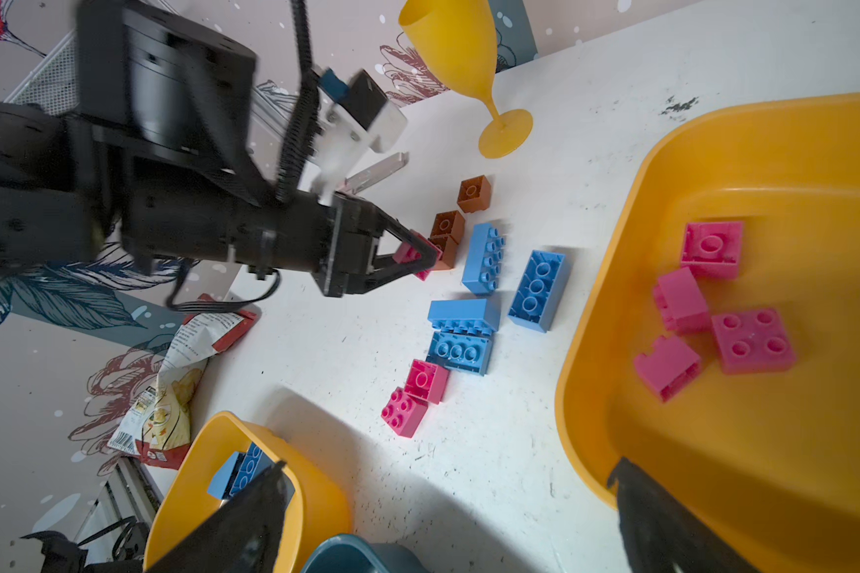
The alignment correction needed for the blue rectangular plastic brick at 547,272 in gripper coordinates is 3.5 inches right and 1.4 inches down.
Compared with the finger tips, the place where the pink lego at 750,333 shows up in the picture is higher.
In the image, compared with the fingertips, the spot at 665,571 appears lower.
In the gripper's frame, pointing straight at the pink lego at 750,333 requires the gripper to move down.
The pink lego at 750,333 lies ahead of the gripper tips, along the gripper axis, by 4.0 inches.
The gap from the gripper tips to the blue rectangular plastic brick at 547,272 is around 9.2 inches.
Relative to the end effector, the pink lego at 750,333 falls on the right.
